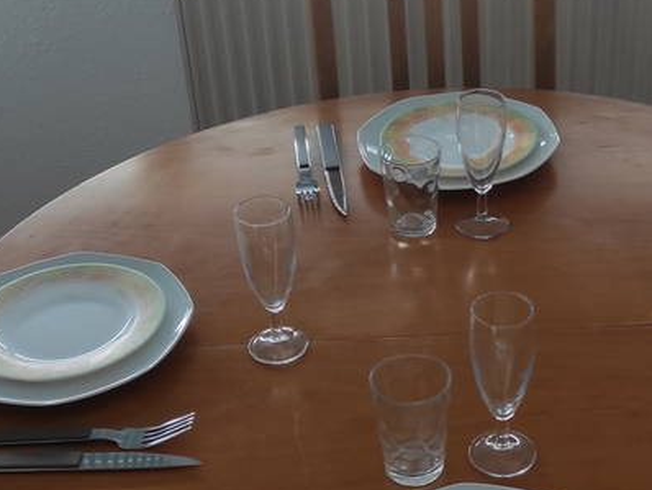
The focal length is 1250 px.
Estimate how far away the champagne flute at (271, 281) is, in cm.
120.6
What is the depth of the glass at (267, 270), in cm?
120.6
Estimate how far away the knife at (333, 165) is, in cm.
152.0
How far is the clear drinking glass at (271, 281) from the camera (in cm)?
119.4
